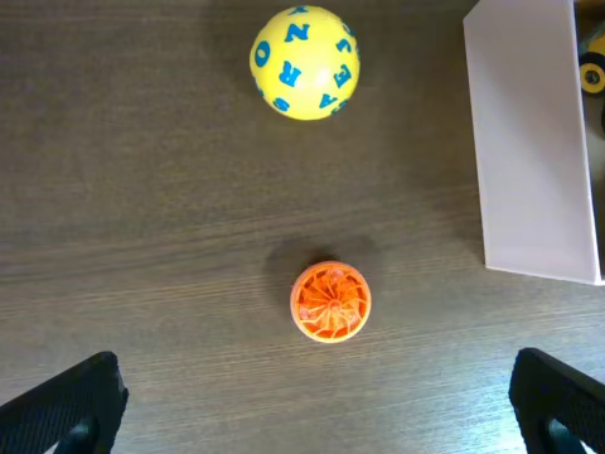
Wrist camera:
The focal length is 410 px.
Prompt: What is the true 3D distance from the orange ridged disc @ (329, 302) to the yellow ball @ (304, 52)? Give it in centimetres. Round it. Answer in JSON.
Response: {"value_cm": 15}

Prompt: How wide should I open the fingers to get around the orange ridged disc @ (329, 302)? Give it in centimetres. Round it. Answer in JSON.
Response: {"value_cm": 5}

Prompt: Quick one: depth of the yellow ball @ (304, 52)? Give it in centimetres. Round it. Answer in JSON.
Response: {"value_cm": 22}

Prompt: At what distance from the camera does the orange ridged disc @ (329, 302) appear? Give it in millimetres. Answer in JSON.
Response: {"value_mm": 258}

